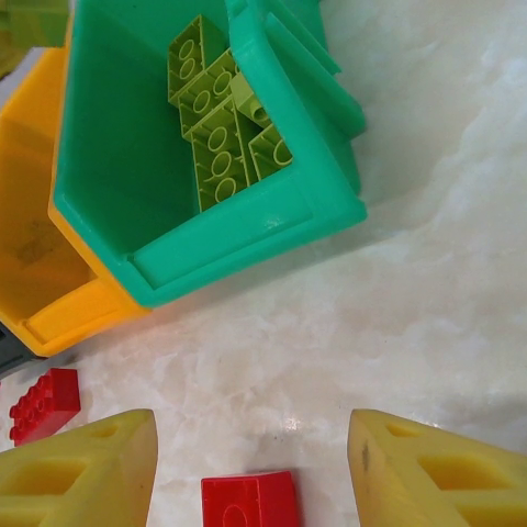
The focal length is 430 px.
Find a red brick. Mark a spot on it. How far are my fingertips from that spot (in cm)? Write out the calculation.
Where the fingertips would meet: at (253, 431), depth ≈ 9.3 cm
Red brick: at (250, 502), depth ≈ 15.5 cm
Forward = object depth - fingertip depth = 15.5 - 9.3 = 6.2 cm
Right of the fingertips ≈ -0.1 cm
Down from the fingertips ≈ 4.9 cm
Straight-line distance = √(forward² + right² + down²) = √(6.2² + (-0.1)² + 4.9²) = 7.9 cm
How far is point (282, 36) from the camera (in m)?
0.134
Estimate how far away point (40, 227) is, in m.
0.307
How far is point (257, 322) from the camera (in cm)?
20.4
